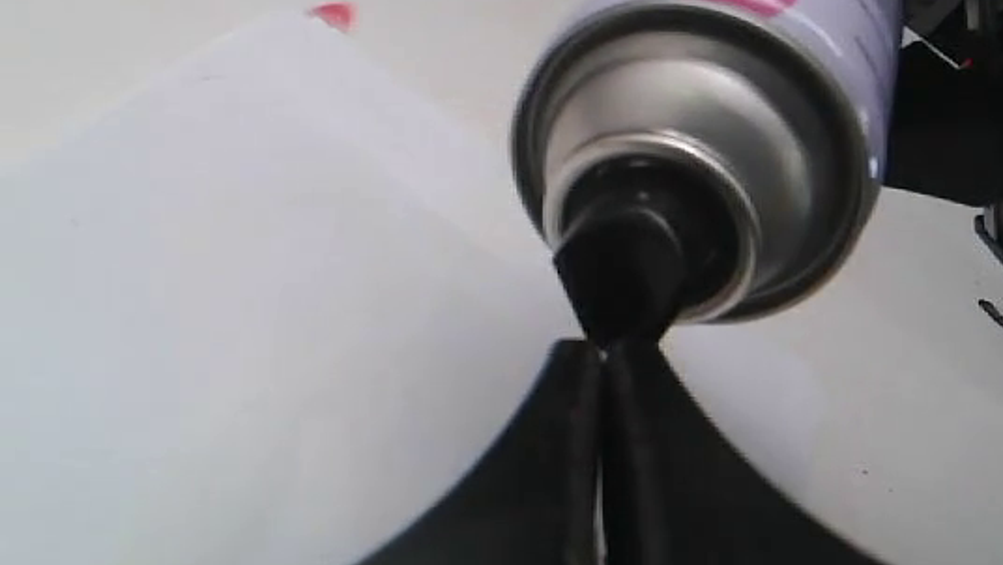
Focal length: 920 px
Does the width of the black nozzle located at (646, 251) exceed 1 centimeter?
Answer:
Yep
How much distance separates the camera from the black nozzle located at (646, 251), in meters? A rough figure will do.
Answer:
Somewhere near 0.13 meters.
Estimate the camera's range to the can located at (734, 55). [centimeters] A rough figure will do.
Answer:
It's 14 centimeters away.
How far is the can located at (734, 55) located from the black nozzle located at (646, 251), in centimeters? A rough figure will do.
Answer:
3 centimeters
